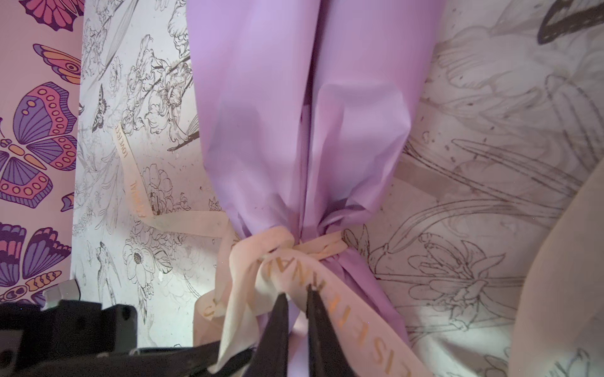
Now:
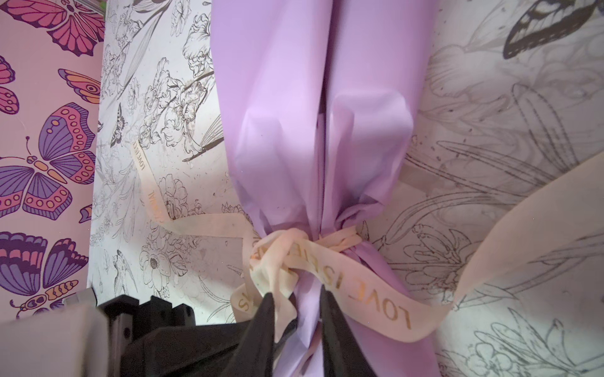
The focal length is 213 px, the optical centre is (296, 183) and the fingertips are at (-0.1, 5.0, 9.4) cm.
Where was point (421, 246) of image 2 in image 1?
[428, 257]
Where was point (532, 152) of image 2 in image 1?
[565, 157]
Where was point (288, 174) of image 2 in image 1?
[267, 172]
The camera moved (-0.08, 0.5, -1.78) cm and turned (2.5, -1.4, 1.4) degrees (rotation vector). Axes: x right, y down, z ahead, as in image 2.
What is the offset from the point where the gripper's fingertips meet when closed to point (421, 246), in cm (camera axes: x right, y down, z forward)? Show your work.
Match in image 1: (428, 257)
Lens distortion: small
Without the rotation = (428, 257) rotated by (-2.5, 1.4, -1.4) degrees = (439, 265)
Parallax in y = 265 - 246 = 19 px
Pixels from centre = 265 - 183 = 82 px
Depth = (focal length · move down - pixels from centre · move ahead) / parallax = (213 · 0.5 - 82 · (-1.78)) / 19 = (106.5 - (-145.96)) / 19 = 252.46 / 19 = 13.3 cm
Right of the camera ≈ 7.8 cm
Down from the camera ≈ 3.7 cm
Offset = (right, down, depth) - fingertips = (7.8, 3.7, 13.3) - (-0.1, 5.0, 9.4) = (7.9, -1.3, 3.9) cm
Between the fingers? no
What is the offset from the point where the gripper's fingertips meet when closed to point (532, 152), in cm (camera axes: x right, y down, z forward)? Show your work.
Match in image 1: (565, 157)
Lens distortion: small
Without the rotation = (565, 157) rotated by (-2.5, 1.4, -1.4) degrees = (577, 159)
Parallax in x = 577 - 532 = 45 px
Pixels from centre = 577 - 296 = 281 px
Depth = (focal length · move right - pixels from centre · move ahead) / parallax = (213 · (-0.08) - 281 · (-1.78)) / 45 = (-17.04 - (-500.18)) / 45 = 483.14 / 45 = 10.7 cm
Right of the camera ≈ 11.9 cm
Down from the camera ≈ -1.4 cm
Offset = (right, down, depth) - fingertips = (11.9, -1.4, 10.7) - (-0.1, 5.0, 9.4) = (12.0, -6.4, 1.3) cm
Between the fingers? no
